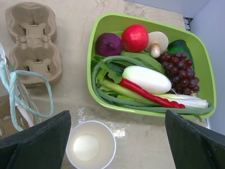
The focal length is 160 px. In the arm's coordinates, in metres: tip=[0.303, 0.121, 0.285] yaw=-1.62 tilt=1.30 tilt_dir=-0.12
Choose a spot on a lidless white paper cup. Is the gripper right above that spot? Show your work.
Lidless white paper cup: at (91, 145)
Where the gripper would land: (91, 145)
Offset right in the image ≈ 0.000 m
Offset up in the image ≈ -0.001 m
Image right, in the arm's axes = (cos(yaw), sin(yaw)) = (cos(-1.62), sin(-1.62)) = (-0.049, -0.999)
Image up, in the arm's axes = (-sin(yaw), cos(yaw)) = (0.999, -0.049)
Move = offset right × image right + offset up × image up = 0.000 × (-0.049, -0.999) + (-0.001) × (0.999, -0.049) = (-0.001, 0.000) m
Goal = tip + move = (0.303, 0.121) + (-0.001, 0.000) = (0.302, 0.121) m
Length of the move = √((-0.001)² + 0.000²) = 0.001 m
Lined up (within 0.02 m)? 0.001 < 0.02, so yes
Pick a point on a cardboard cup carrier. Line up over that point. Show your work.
Cardboard cup carrier: at (33, 38)
Where the gripper would land: (91, 145)
Offset right in the image ≈ -0.152 m
Offset up in the image ≈ 0.218 m
Image right, in the arm's axes = (cos(yaw), sin(yaw)) = (cos(-1.62), sin(-1.62)) = (-0.049, -0.999)
Image up, in the arm's axes = (-sin(yaw), cos(yaw)) = (0.999, -0.049)
Move = offset right × image right + offset up × image up = -0.152 × (-0.049, -0.999) + 0.218 × (0.999, -0.049) = (0.225, 0.141) m
Goal = tip + move = (0.303, 0.121) + (0.225, 0.141) = (0.528, 0.262) m
Length of the move = √(0.225² + 0.141²) = 0.266 m
Lined up already (within 0.02 m)? 0.266 ≥ 0.02, so no
